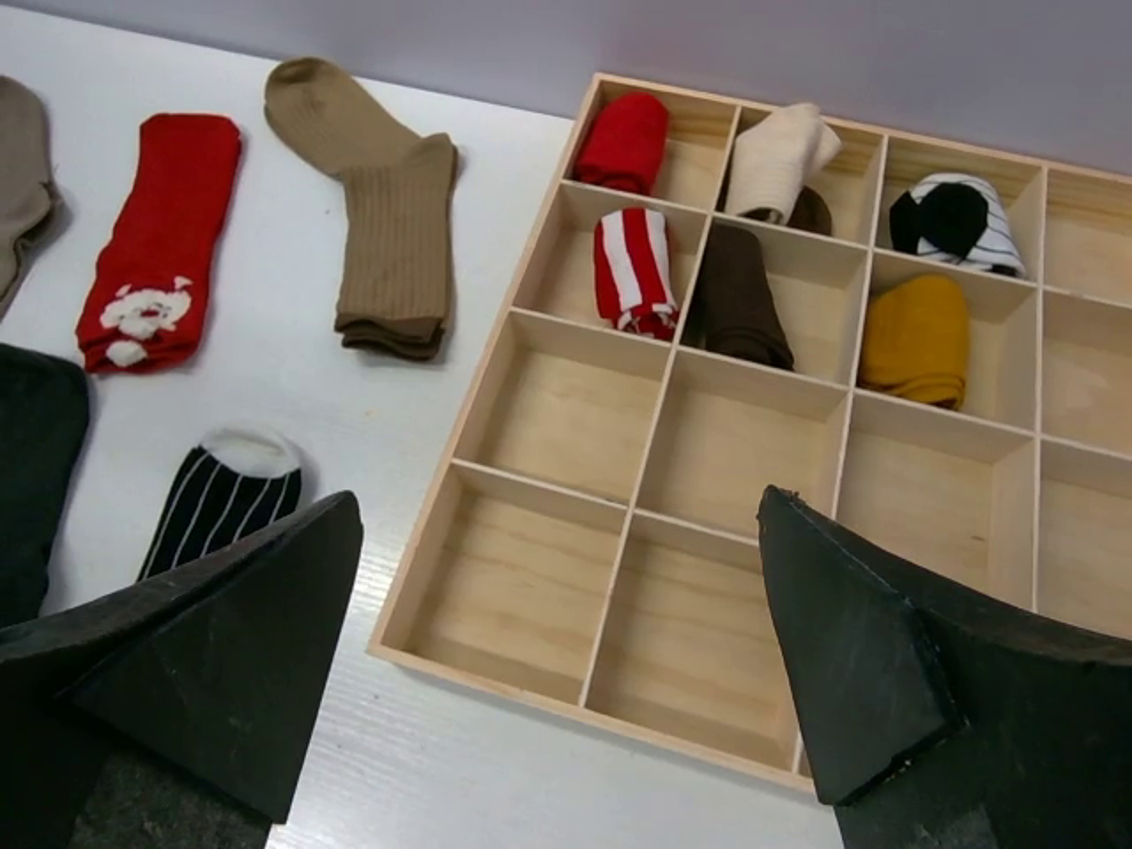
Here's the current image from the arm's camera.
In the camera's frame, moving the striped sock located at (237, 481) to where the wooden tray located at (579, 582) is takes 216 millimeters right, 58 millimeters down and 20 millimeters back.
If the robot picked up the striped sock, it would carry it to the dark sock fabric located at (736, 310) by moving it to the right in the frame.
Considering only the image's vertical axis, the way the striped sock lies from the dark sock fabric located at (736, 310) is down.
